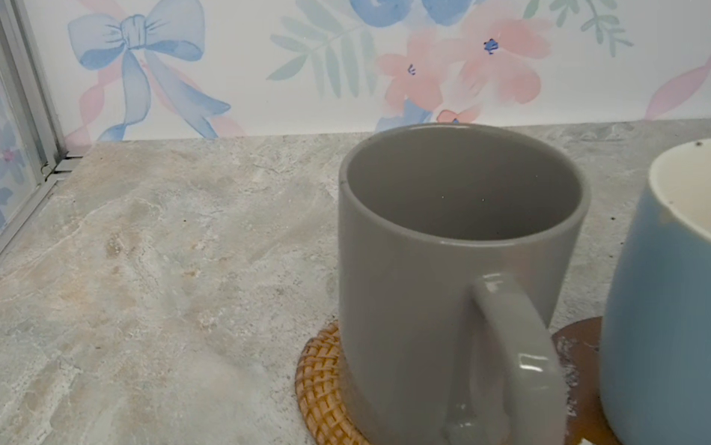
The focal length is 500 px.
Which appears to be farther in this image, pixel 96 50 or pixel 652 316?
pixel 96 50

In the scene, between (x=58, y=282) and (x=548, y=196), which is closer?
(x=548, y=196)

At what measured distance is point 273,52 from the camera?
0.482m

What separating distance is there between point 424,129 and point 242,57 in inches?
12.20

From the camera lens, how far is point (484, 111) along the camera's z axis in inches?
20.87

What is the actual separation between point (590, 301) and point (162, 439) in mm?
245

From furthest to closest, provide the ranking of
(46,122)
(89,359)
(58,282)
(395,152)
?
(46,122), (58,282), (89,359), (395,152)

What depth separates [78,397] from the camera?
0.804 feet

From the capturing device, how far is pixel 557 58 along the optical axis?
51.1cm

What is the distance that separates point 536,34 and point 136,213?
0.376 m

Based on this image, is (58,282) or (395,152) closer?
(395,152)

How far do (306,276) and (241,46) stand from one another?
0.253 m

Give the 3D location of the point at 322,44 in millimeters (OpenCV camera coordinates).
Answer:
(-35, -156, 484)

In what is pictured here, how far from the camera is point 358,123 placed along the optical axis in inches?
20.65

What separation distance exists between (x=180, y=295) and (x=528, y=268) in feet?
0.708

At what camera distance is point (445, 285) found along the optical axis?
172mm

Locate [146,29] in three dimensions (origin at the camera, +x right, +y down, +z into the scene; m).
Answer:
(-0.204, -0.177, 0.458)

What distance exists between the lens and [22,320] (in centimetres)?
28.3

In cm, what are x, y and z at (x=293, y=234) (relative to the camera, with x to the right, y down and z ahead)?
(-4.7, 0.9, 36.5)

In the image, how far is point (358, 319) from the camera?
205 mm

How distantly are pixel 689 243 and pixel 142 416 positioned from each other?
22.8 cm

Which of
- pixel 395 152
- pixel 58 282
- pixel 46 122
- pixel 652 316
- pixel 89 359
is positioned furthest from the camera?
pixel 46 122

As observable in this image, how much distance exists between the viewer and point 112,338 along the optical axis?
27.8 centimetres
